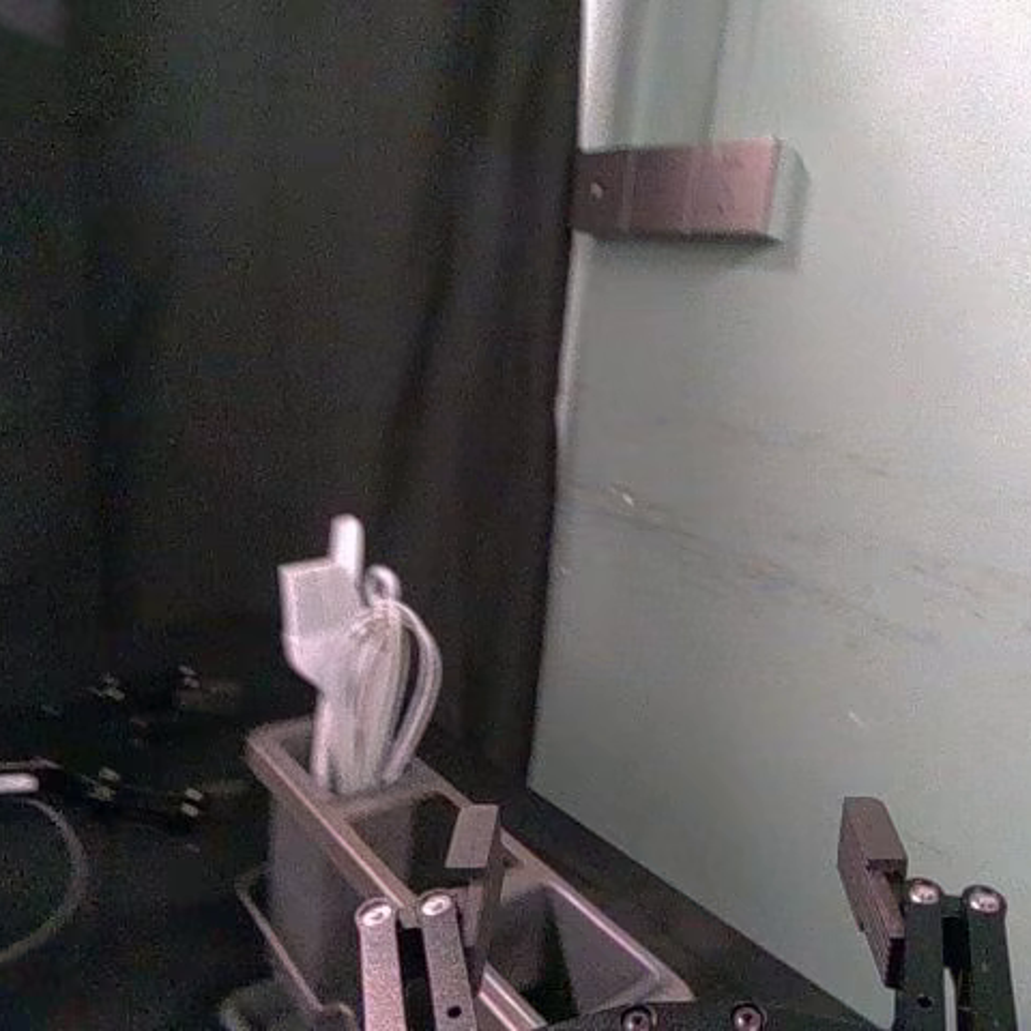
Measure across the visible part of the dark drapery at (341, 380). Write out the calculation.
Physical span ≈ 48.5 cm
Edges: (82, 376), (552, 385)
Apparent span = sqrt((552 - 82)^2 + (385 - 376)^2) = 470 px
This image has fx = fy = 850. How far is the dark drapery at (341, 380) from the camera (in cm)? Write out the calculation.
Distance = focal length * physical span / apparent span = 850 * 48.5 / 470 = 87.7 cm
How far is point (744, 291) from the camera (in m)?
0.861
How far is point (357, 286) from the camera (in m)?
0.912
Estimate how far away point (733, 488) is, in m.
0.890
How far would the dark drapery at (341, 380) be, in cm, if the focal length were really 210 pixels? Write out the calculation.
Distance = focal length * physical span / apparent span = 210 * 48.5 / 470 = 21.7 cm
